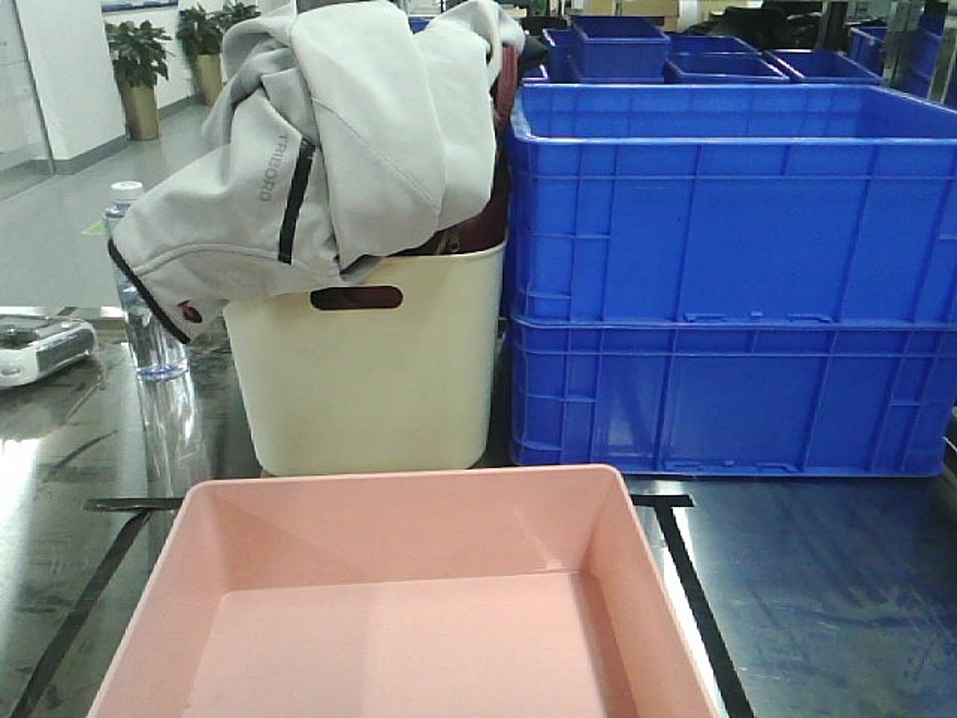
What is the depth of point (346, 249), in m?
0.506
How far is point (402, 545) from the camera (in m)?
0.578
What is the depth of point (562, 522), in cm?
58.0
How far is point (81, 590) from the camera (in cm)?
59.4
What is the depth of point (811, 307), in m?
0.646
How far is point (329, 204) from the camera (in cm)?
49.1
